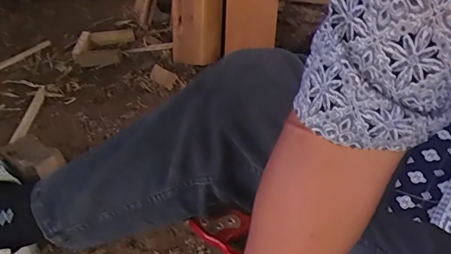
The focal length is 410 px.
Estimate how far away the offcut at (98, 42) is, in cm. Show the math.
Edges: (76, 43), (134, 40)
Physical span ≈ 16.1 cm
Span in the image = √((134 - 76)² + (43 - 40)²) = 58 px
Depth = focal length · physical span / span in the image = 410 · 16.1 / 58 = 113.8 cm
